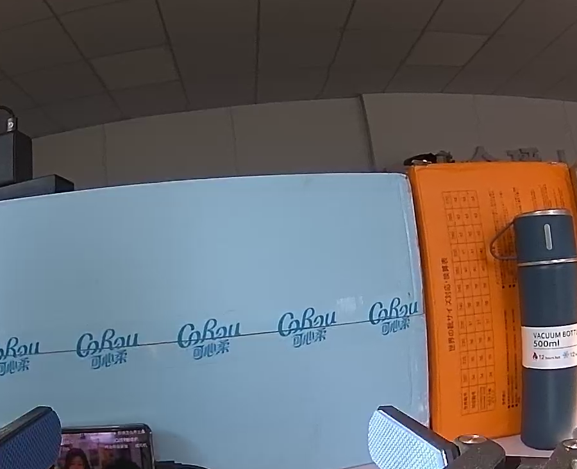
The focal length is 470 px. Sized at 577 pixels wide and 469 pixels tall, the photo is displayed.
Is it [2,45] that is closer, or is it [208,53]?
[2,45]

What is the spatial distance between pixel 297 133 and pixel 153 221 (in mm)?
3974

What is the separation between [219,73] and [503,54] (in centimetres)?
233.2

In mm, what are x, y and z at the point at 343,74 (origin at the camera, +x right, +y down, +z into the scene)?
(491, -1342, 3846)

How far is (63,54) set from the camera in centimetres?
284.7

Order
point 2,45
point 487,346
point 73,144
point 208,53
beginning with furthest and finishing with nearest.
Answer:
point 73,144
point 208,53
point 2,45
point 487,346

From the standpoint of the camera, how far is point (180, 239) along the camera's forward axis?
1.295 ft

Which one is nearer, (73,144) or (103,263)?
(103,263)

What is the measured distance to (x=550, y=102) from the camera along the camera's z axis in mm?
4395

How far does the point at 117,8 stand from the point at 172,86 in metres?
1.213

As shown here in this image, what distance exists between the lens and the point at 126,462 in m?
0.331

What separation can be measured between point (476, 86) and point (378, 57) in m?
1.207

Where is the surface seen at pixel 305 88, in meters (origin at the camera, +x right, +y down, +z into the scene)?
(0.175, -1.282, 4.071)

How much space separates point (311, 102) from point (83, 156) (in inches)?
84.23

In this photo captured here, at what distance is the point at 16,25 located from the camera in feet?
7.735

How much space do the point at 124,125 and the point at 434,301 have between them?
4160 millimetres

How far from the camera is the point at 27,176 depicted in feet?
1.498

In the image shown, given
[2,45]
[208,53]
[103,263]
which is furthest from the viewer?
[208,53]

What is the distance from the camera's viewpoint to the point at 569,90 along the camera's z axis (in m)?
4.120

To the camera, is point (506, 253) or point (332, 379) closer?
point (332, 379)

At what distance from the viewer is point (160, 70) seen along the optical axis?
11.116ft

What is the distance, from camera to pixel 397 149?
13.962 ft

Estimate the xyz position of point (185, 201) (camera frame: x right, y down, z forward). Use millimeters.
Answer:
(-87, -29, 402)
